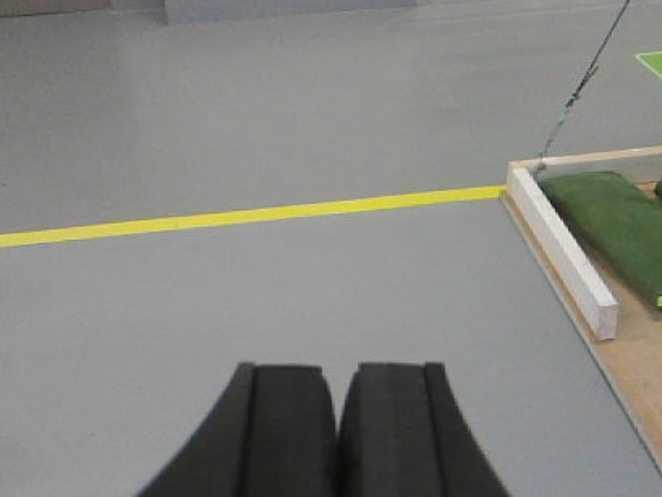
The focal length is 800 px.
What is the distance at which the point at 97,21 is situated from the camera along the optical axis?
304.1cm

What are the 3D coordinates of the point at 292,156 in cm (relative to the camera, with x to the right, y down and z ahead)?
(-10.2, -24.0, 206.6)

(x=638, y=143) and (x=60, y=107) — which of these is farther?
(x=60, y=107)

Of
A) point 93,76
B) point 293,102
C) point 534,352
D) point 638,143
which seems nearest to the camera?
point 534,352

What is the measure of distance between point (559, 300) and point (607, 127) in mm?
804

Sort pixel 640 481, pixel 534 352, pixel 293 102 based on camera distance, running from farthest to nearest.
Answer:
1. pixel 293 102
2. pixel 534 352
3. pixel 640 481

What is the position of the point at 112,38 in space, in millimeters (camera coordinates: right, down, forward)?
(-793, -765, 2891)

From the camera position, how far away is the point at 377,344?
1.450 meters

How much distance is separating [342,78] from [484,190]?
78.9 centimetres

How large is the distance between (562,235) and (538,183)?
25.1cm

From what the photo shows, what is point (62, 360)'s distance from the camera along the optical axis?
4.800ft

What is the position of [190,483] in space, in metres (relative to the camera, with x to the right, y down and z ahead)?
(-0.018, 0.030, 0.105)

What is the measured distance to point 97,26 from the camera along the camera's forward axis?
300.5 cm

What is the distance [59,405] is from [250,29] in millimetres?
1845

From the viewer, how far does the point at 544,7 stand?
2.906 meters

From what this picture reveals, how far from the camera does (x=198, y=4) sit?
2.944 m

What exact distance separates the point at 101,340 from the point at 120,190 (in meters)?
0.568

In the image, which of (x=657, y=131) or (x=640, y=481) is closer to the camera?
(x=640, y=481)

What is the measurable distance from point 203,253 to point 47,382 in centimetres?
43.2

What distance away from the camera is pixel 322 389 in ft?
0.483

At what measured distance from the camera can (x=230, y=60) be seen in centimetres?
264.0

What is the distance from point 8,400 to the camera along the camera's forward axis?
1387mm

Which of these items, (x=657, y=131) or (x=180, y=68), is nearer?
(x=657, y=131)
